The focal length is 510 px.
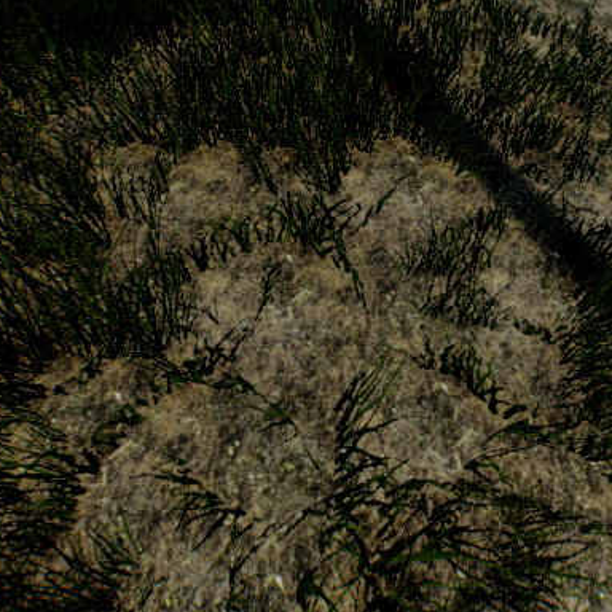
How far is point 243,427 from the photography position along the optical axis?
7.29ft

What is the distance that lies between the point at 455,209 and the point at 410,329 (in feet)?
2.64

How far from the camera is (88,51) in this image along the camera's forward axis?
10.2 feet

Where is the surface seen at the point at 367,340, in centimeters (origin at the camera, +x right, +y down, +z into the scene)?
(30, 15, 239)

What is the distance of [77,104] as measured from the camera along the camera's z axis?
10.5 ft

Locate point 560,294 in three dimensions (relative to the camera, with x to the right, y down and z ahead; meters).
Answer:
(1.29, -0.06, 2.47)

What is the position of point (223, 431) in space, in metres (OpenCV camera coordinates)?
(-0.33, 0.51, 2.22)

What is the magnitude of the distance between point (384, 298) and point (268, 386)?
2.29ft

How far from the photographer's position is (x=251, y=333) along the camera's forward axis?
2.28 m

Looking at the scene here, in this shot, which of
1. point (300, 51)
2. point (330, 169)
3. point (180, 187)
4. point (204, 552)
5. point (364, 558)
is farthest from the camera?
point (300, 51)

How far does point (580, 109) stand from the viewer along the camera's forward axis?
313 centimetres

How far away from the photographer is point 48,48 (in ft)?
11.2

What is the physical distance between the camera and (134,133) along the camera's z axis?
10.2 feet

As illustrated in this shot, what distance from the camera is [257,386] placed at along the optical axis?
7.56 feet

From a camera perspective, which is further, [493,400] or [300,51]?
[300,51]

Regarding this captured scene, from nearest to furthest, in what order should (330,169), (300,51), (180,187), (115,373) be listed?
1. (115,373)
2. (330,169)
3. (180,187)
4. (300,51)

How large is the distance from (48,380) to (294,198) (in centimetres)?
146

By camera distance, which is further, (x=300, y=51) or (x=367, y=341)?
(x=300, y=51)

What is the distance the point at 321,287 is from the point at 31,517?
1.47m

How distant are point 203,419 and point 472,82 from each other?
2.74 m

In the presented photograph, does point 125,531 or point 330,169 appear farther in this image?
point 330,169

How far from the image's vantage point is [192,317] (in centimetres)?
248

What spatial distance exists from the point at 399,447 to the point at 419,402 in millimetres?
216
